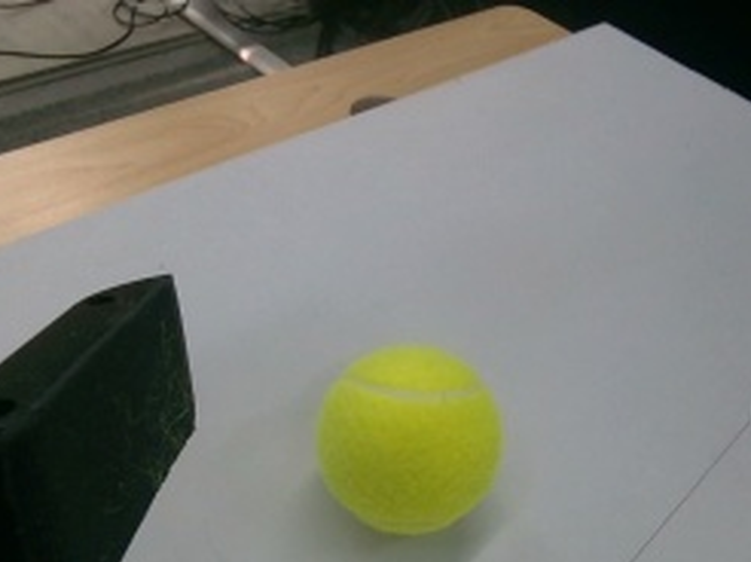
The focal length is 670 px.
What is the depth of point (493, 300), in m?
0.339
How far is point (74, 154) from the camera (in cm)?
39.8
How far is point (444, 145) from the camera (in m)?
0.422
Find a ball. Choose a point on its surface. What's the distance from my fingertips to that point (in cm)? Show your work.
Where the fingertips would meet: at (462, 337), depth ≈ 10.8 cm
Ball: at (407, 441), depth ≈ 20.8 cm
Forward = object depth − fingertip depth = 20.8 − 10.8 = 10.0 cm
Right of the fingertips ≈ -1.3 cm
Down from the fingertips ≈ 2.8 cm
Distance = √(forward² + right² + down²) = √(10.0² + (-1.3)² + 2.8²) = 10.5 cm
